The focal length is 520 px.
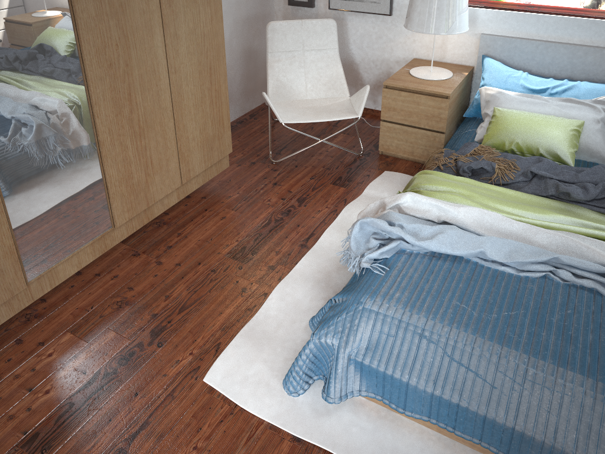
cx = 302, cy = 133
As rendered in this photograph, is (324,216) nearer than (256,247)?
No

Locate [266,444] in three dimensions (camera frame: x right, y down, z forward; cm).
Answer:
(-12, 100, 165)

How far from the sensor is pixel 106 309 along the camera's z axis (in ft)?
7.20

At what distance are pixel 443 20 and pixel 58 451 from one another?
274cm

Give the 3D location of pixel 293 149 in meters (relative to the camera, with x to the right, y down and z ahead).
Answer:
(-0.06, 0.11, 3.56)

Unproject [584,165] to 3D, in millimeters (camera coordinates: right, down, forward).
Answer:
(1478, 167, 2701)

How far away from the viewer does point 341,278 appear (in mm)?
2322

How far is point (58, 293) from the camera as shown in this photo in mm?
2286

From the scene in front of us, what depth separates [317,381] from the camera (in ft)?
6.06

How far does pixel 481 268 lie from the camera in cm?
197

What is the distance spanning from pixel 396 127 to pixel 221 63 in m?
1.23

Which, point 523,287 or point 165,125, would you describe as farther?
point 165,125

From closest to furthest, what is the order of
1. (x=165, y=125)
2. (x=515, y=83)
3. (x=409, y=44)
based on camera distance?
(x=165, y=125)
(x=515, y=83)
(x=409, y=44)

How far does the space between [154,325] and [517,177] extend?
176cm

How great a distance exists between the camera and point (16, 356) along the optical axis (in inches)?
77.8

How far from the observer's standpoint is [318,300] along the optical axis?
220 centimetres

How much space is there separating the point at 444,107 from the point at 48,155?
7.13 feet

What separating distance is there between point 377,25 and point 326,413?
9.02 ft

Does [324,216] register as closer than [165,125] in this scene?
No

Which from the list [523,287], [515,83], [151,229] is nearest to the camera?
[523,287]

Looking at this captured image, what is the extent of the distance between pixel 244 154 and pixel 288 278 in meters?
1.31

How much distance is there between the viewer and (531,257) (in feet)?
6.28

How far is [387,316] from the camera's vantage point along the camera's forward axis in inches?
69.2
